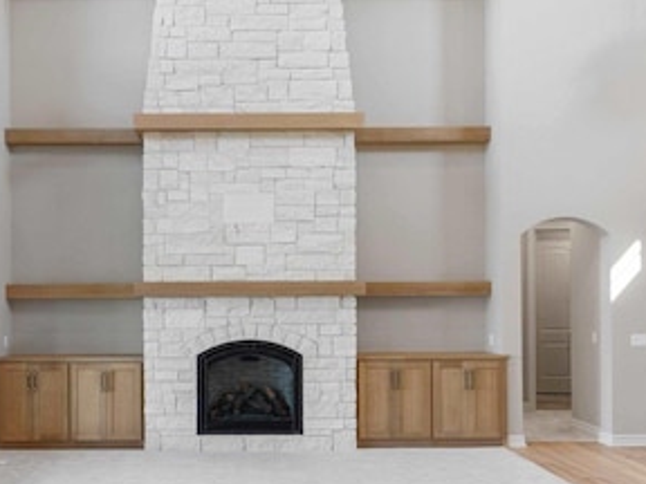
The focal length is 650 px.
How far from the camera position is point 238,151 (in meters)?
6.59

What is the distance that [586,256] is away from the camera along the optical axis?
7633 millimetres

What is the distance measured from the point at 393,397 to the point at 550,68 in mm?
3719

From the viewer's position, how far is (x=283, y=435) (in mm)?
6336

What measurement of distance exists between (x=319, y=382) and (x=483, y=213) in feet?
8.55

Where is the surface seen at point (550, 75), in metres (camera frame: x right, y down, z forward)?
(2.25, -1.67, 7.22)

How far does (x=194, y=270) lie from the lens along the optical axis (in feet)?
21.0

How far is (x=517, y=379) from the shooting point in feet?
22.6

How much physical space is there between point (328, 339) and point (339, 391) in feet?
1.72

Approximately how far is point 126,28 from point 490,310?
16.2ft

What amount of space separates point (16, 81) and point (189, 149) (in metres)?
2.16

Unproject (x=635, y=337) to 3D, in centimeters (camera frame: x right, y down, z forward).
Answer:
(311, 100, 709)

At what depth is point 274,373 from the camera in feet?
21.7

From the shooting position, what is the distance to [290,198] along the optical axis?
6.63 metres

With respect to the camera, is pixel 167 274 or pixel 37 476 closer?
pixel 37 476

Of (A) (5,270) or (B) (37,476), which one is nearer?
(B) (37,476)

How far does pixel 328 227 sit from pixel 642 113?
3415mm

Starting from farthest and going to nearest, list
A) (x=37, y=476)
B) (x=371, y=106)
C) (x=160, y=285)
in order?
1. (x=371, y=106)
2. (x=160, y=285)
3. (x=37, y=476)

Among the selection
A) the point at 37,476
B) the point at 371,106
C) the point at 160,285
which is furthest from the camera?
the point at 371,106

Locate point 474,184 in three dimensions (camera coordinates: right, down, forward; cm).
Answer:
(158, -59, 745)

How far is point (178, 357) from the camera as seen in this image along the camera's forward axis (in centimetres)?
632

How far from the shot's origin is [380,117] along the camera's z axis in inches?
291

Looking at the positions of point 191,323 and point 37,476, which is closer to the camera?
point 37,476
